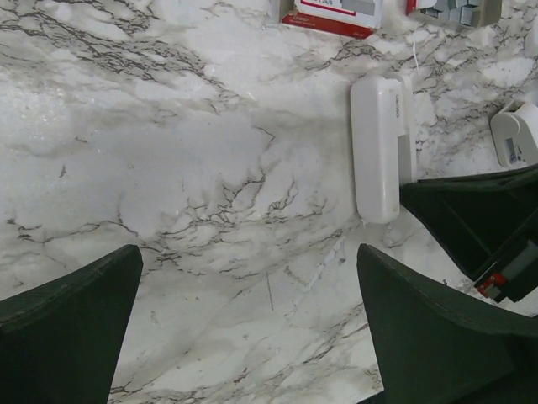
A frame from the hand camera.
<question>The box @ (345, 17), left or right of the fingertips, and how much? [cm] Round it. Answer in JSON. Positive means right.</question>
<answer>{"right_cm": 6}</answer>
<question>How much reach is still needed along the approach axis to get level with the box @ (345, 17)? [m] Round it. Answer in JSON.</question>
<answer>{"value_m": 0.16}</answer>
